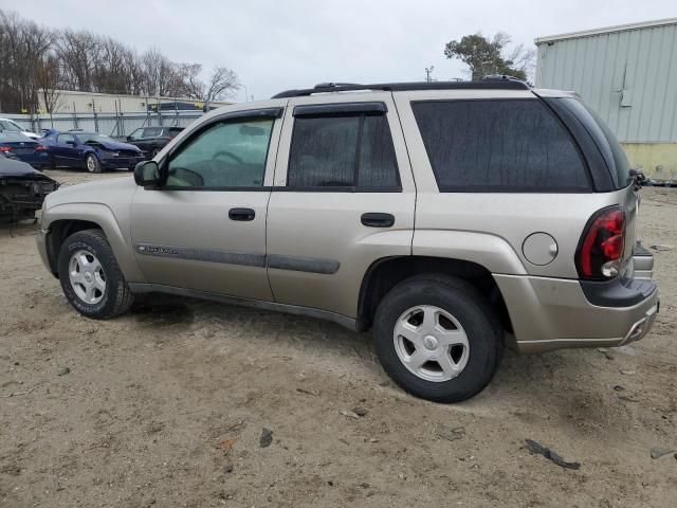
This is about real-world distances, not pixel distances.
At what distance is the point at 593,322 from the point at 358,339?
1835mm

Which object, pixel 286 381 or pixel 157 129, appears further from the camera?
pixel 157 129

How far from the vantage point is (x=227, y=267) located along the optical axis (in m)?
3.60

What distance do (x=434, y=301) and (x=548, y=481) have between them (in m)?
1.02

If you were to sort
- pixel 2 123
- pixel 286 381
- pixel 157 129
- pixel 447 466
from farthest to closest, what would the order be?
pixel 157 129, pixel 2 123, pixel 286 381, pixel 447 466

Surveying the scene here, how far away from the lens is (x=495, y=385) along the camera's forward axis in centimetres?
332

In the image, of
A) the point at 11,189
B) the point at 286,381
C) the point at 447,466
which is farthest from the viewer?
the point at 11,189

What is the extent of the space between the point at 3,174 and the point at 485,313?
24.8 ft

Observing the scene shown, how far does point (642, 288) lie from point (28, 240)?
801 centimetres

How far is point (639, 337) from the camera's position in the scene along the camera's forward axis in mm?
2764

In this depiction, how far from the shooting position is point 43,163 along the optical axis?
1605 cm

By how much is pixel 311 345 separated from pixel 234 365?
607 millimetres

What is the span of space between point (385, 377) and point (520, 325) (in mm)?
1023

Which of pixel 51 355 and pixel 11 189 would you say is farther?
pixel 11 189

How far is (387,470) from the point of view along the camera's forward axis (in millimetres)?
2510

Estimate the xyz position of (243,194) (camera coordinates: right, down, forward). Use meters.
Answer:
(-0.63, -0.40, 3.49)

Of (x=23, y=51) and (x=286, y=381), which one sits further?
(x=23, y=51)

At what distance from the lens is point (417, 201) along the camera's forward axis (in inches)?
115

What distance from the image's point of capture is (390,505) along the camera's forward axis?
2.29 m

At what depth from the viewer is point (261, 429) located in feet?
9.37

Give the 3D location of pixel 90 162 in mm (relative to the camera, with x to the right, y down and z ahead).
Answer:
(-8183, -3019, 17406)

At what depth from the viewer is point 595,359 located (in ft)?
12.1

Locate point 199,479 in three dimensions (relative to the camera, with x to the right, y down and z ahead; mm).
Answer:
(-646, 1049, 2451)
